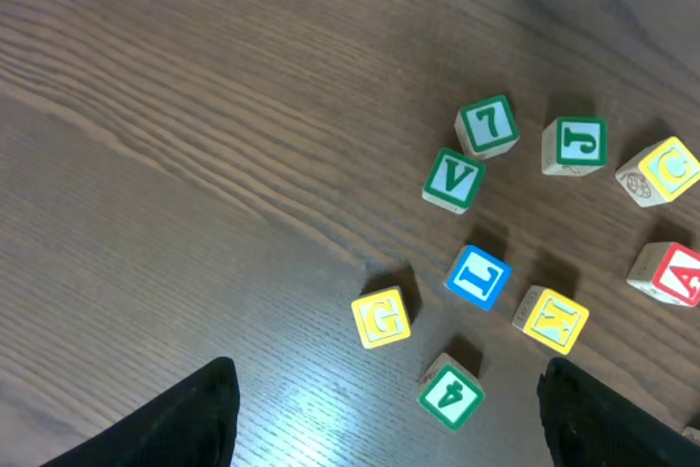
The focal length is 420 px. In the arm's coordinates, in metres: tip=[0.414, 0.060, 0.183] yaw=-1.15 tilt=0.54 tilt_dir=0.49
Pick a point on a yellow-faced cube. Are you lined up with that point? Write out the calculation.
Yellow-faced cube: pixel (380, 317)
Where the gripper would land: (393, 312)
Error right in the picture ≈ -0.008 m
Error up in the picture ≈ -0.003 m
Picture right, in the arm's axes = (cos(yaw), sin(yaw)) = (cos(-1.15), sin(-1.15)) = (0.408, -0.913)
Picture up, in the arm's axes = (-sin(yaw), cos(yaw)) = (0.913, 0.408)
Move = error right × picture right + error up × picture up = -0.008 × (0.408, -0.913) + (-0.003) × (0.913, 0.408) = (-0.006, 0.006) m
New position = tip + move = (0.414, 0.060) + (-0.006, 0.006) = (0.408, 0.066) m
Length of the move = √((-0.006)² + 0.006²) = 0.008 m
Lined up (within 0.02 m)? 0.008 < 0.02, so yes
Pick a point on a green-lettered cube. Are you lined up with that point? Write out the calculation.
Green-lettered cube: pixel (573, 140)
Where the gripper would land: (393, 312)
Error right in the picture ≈ 0.108 m
Error up in the picture ≈ 0.105 m
Picture right, in the arm's axes = (cos(yaw), sin(yaw)) = (cos(-1.15), sin(-1.15)) = (0.408, -0.913)
Picture up, in the arm's axes = (-sin(yaw), cos(yaw)) = (0.913, 0.408)
Move = error right × picture right + error up × picture up = 0.108 × (0.408, -0.913) + 0.105 × (0.913, 0.408) = (0.140, -0.056) m
New position = tip + move = (0.414, 0.060) + (0.140, -0.056) = (0.554, 0.004) m
Length of the move = √(0.140² + (-0.056)²) = 0.151 m
Lined up (within 0.02 m)? 0.151 ≥ 0.02, so no
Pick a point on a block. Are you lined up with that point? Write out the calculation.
Block: pixel (663, 170)
Where the gripper would land: (393, 312)
Error right in the picture ≈ 0.160 m
Error up in the picture ≈ 0.086 m
Picture right, in the arm's axes = (cos(yaw), sin(yaw)) = (cos(-1.15), sin(-1.15)) = (0.408, -0.913)
Picture up, in the arm's axes = (-sin(yaw), cos(yaw)) = (0.913, 0.408)
Move = error right × picture right + error up × picture up = 0.160 × (0.408, -0.913) + 0.086 × (0.913, 0.408) = (0.144, -0.111) m
New position = tip + move = (0.414, 0.060) + (0.144, -0.111) = (0.558, -0.051) m
Length of the move = √(0.144² + (-0.111)²) = 0.182 m
Lined up (within 0.02 m)? 0.182 ≥ 0.02, so no
